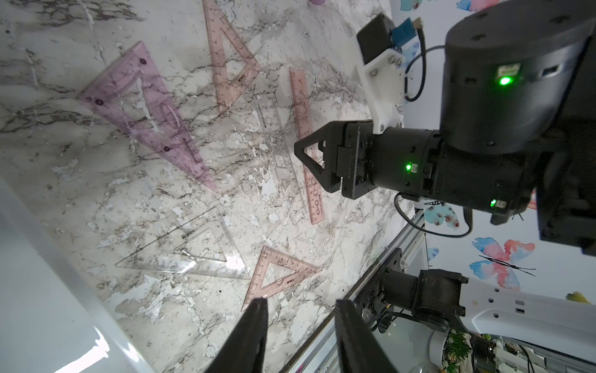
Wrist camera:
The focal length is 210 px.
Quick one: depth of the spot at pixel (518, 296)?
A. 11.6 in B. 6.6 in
A
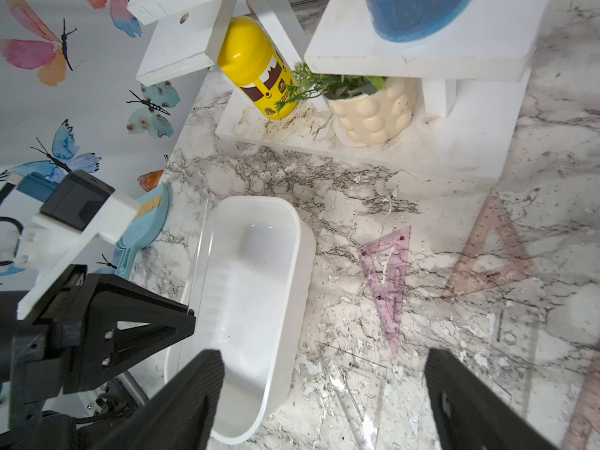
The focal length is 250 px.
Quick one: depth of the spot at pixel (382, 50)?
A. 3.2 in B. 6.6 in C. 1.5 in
B
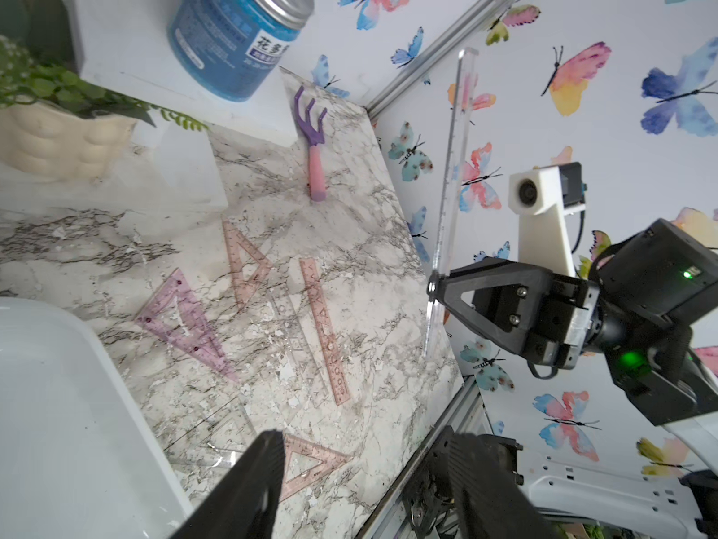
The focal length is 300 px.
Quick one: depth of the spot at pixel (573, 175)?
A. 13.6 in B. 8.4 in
B
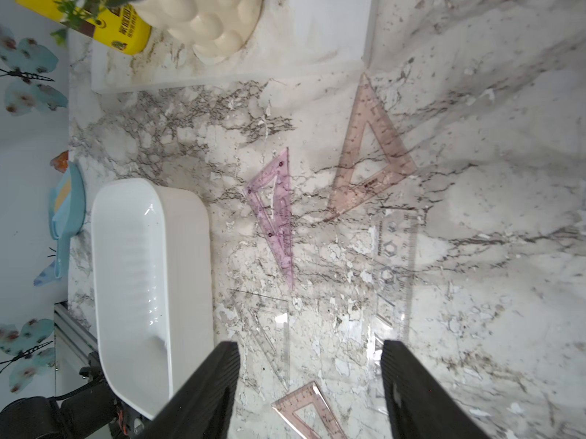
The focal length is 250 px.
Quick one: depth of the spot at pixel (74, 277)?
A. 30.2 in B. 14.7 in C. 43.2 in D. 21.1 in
D
